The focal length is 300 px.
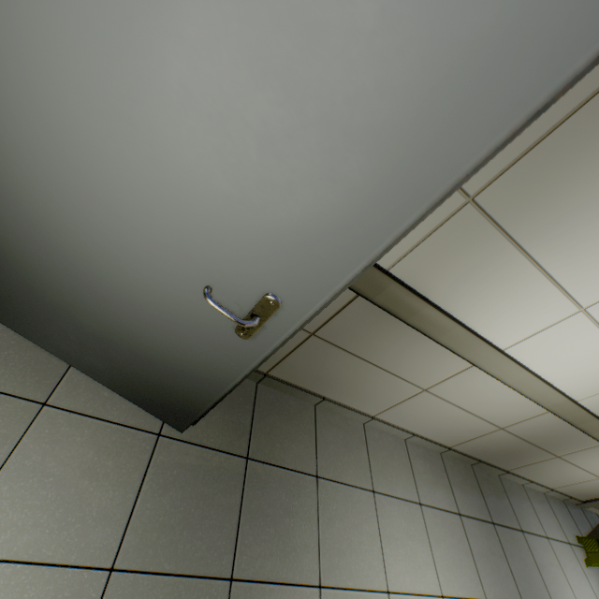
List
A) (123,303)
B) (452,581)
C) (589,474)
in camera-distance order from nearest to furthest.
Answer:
(123,303)
(452,581)
(589,474)

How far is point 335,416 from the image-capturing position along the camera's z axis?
2287 millimetres

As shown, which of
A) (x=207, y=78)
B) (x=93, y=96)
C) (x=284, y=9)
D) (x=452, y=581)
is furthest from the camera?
(x=452, y=581)

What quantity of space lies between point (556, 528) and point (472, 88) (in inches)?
185

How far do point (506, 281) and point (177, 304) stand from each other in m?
1.48

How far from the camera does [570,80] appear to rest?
0.52 metres

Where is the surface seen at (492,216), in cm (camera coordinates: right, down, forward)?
(78, -34, 121)

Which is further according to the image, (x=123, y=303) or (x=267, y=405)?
(x=267, y=405)

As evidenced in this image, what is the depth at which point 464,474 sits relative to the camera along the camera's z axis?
285 cm

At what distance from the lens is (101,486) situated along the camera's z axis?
1246 mm

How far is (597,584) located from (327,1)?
5.30m

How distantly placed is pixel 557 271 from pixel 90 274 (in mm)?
1966

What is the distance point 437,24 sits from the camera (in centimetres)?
52

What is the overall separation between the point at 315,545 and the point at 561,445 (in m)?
2.55

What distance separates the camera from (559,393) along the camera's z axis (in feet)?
6.66

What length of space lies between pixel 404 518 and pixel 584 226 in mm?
2079

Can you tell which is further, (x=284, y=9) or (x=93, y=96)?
(x=93, y=96)

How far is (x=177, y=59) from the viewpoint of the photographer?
638mm

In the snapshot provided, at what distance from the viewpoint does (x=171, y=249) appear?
0.91 m

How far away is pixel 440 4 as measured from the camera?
51 centimetres

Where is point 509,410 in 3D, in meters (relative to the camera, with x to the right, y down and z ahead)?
(1.61, 0.85, 2.29)

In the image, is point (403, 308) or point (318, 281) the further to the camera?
point (403, 308)

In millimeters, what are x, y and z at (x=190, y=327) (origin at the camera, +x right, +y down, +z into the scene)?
(-394, 100, 1083)
